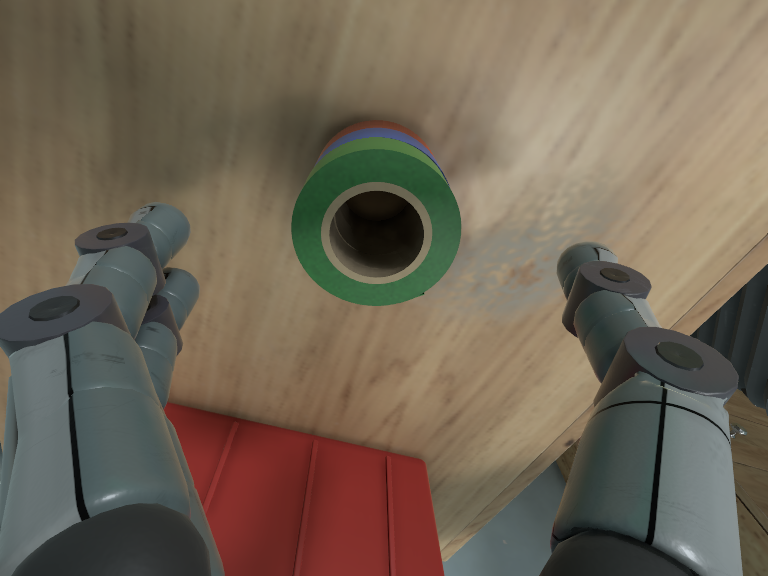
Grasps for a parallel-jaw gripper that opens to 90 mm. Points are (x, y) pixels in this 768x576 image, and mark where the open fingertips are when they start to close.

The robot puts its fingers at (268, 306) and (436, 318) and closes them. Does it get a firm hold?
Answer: No

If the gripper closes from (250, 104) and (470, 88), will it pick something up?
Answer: No

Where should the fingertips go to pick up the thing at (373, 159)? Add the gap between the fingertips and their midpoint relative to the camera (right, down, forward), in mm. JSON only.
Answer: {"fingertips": [[280, 209], [472, 203]], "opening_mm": 83, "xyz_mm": [-3, -35, 163]}

